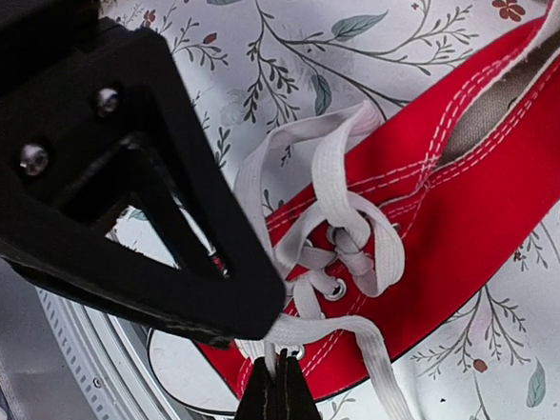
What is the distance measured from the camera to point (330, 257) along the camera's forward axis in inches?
4.06

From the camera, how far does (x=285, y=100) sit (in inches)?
6.53

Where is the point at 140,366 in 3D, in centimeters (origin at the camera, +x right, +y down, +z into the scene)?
(-10.6, 12.0, 21.4)

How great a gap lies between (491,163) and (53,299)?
36.9 cm

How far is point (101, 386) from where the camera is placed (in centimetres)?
23.6

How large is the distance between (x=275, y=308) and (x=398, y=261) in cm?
4.3

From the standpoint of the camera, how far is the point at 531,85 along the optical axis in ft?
0.240

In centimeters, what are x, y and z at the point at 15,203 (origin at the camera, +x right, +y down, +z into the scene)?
(-4.7, -0.1, 4.4)

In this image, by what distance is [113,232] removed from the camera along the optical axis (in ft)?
0.734

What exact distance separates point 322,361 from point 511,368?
0.304 feet

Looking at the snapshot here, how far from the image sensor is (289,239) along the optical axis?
0.099 meters

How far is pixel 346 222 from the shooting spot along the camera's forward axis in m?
0.090

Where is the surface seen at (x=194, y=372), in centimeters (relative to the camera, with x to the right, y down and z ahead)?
(-3.9, 7.6, 13.4)

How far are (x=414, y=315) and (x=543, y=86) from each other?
3.55 inches

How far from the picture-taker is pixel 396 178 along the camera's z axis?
0.092 meters

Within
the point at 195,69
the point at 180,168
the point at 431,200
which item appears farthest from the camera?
the point at 195,69

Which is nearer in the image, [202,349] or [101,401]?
[202,349]

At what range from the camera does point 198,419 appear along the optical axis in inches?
7.96

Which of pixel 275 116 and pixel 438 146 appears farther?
pixel 275 116

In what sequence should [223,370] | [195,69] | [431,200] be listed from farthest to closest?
[195,69] → [223,370] → [431,200]

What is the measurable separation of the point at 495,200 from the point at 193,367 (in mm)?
140

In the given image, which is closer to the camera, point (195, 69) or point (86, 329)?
point (195, 69)

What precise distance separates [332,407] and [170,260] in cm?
13.1
